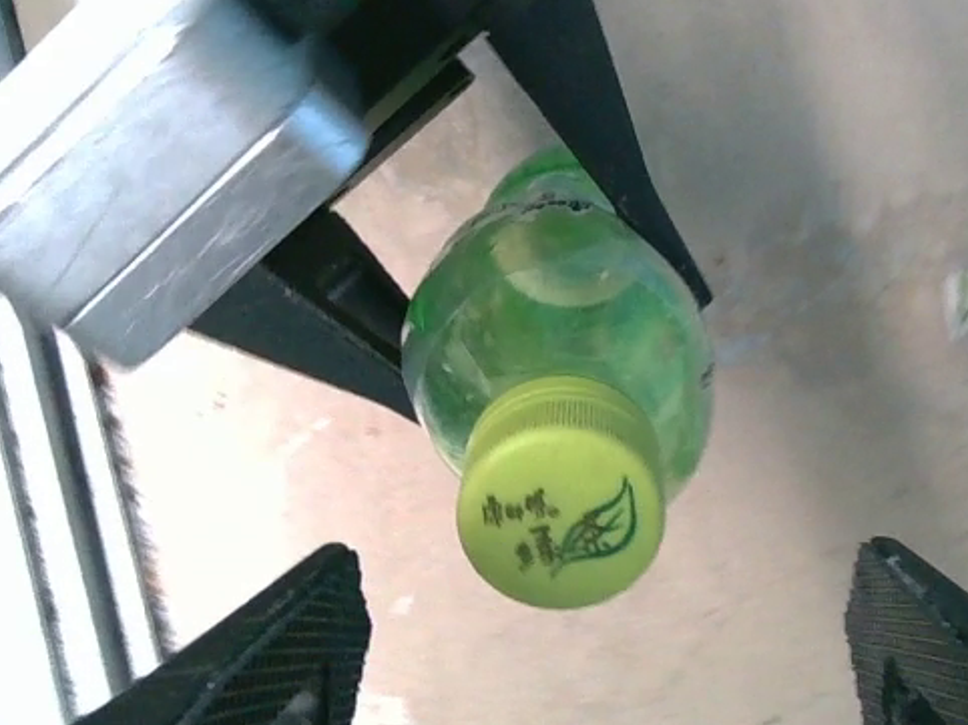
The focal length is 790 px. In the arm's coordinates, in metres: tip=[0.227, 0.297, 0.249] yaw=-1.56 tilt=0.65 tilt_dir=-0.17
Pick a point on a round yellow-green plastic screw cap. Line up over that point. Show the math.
Round yellow-green plastic screw cap: pixel (561, 509)
Where the gripper would land: (595, 565)
Gap right in the image ≈ -0.005 m
Gap up in the image ≈ 0.007 m
Image right, in the arm's axes = (cos(yaw), sin(yaw)) = (cos(-1.56), sin(-1.56)) = (0.011, -1.000)
Image up, in the arm's axes = (-sin(yaw), cos(yaw)) = (1.000, 0.011)
Move = gap right * image right + gap up * image up = -0.005 * (0.011, -1.000) + 0.007 * (1.000, 0.011) = (0.007, 0.005) m
New position = tip + move = (0.227, 0.297) + (0.007, 0.005) = (0.234, 0.302) m
Length of the move = sqrt(0.007^2 + 0.005^2) = 0.009 m
Lined up to begin with (within 0.02 m)? 0.009 < 0.02, so yes
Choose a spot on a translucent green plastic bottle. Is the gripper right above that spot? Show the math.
Translucent green plastic bottle: pixel (557, 346)
Where the gripper would land: (595, 565)
Gap right in the image ≈ -0.004 m
Gap up in the image ≈ 0.033 m
Image right, in the arm's axes = (cos(yaw), sin(yaw)) = (cos(-1.56), sin(-1.56)) = (0.011, -1.000)
Image up, in the arm's axes = (-sin(yaw), cos(yaw)) = (1.000, 0.011)
Move = gap right * image right + gap up * image up = -0.004 * (0.011, -1.000) + 0.033 * (1.000, 0.011) = (0.033, 0.004) m
New position = tip + move = (0.227, 0.297) + (0.033, 0.004) = (0.260, 0.301) m
Length of the move = sqrt(0.033^2 + 0.004^2) = 0.033 m
Lined up (within 0.02 m)? 0.033 >= 0.02, so no
